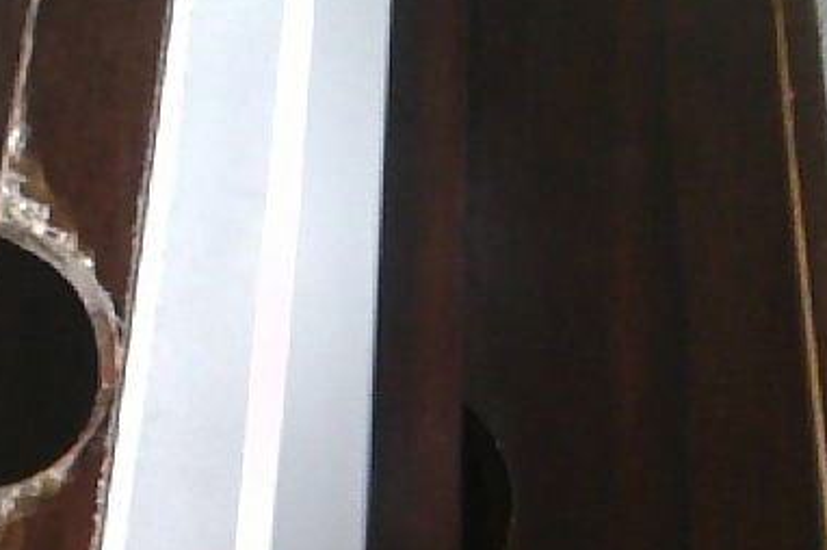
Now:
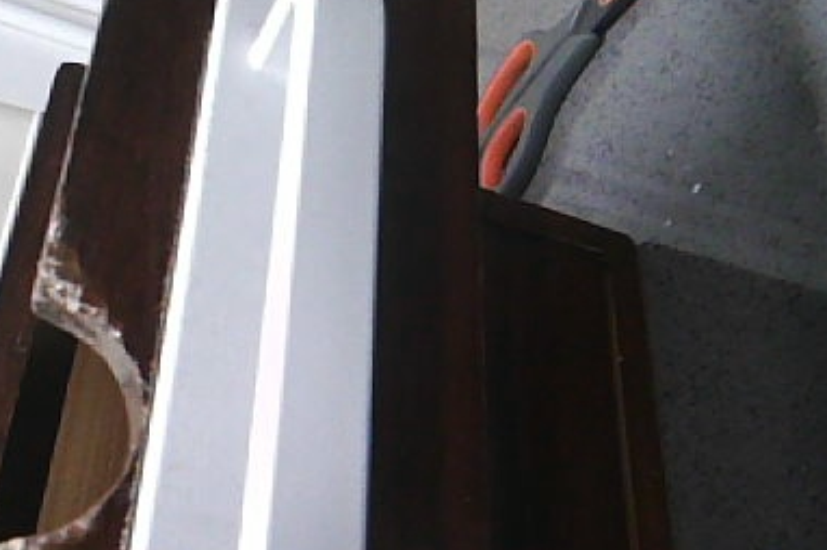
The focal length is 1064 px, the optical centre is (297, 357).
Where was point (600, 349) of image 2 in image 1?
[768, 81]
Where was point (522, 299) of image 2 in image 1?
[680, 7]
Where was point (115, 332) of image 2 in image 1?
moved
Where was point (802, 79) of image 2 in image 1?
out of view
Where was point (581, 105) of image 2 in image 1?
out of view
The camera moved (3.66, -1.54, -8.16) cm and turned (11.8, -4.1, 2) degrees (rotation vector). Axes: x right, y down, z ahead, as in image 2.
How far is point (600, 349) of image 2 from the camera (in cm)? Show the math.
Same point in image 1: (768, 81)
Lens distortion: small
Corrected for the turn = (768, 81) rotated by (-11.8, 4.1, -2) degrees = (838, 283)
Shift in x = 838 - 600 = 238 px
Pixels from centre = 838 - 297 = 541 px
Depth = (focal length × move right - pixels from centre × move ahead) / shift = (1064 × 3.66 - 541 × (-8.16)) / 238 = (3894.24 - (-4414.56)) / 238 = 8308.8 / 238 = 34.9 cm
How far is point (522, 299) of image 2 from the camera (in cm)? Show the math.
Same point in image 1: (680, 7)
Lens distortion: small
Corrected for the turn = (680, 7) rotated by (-11.8, 4.1, -2) degrees = (740, 217)
Shift in x = 740 - 522 = 218 px
Pixels from centre = 740 - 297 = 443 px
Depth = (focal length × move right - pixels from centre × move ahead) / shift = (1064 × 3.66 - 443 × (-8.16)) / 218 = (3894.24 - (-3614.88)) / 218 = 7509.12 / 218 = 34.4 cm
